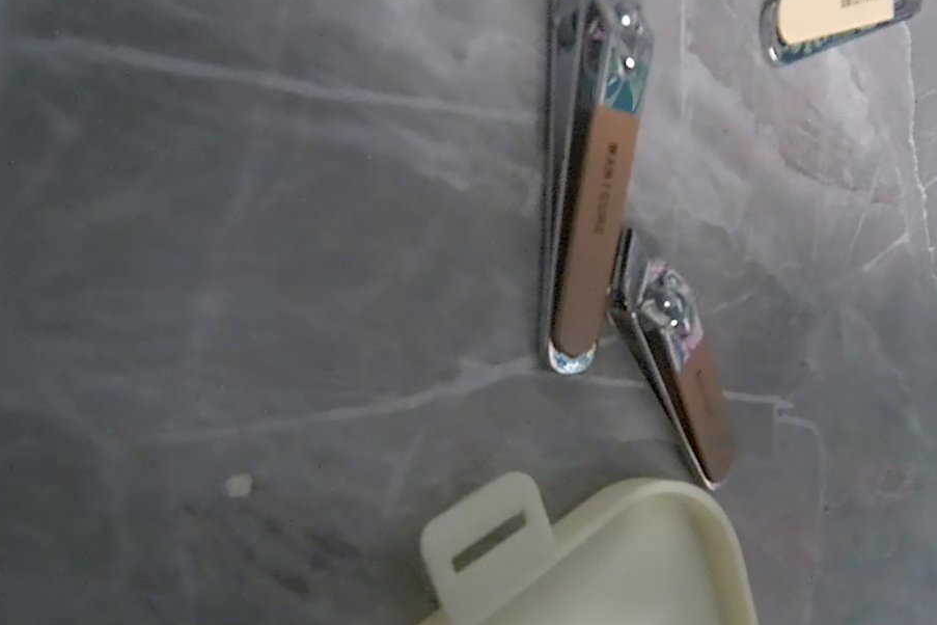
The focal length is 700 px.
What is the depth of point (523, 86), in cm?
10.7
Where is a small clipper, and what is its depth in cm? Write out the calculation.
Pixel: (601, 42)
Edge pixels: (547, 166), (631, 170)
Size in the image = sqrt((631 - 547)**2 + (170 - 166)**2) = 84 px
Real size ~ 1.3 cm
Distance = focal length * real size / size in the image = 700 * 1.3 / 84 = 10.8 cm
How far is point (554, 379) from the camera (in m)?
0.12
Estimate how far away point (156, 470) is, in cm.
8.0
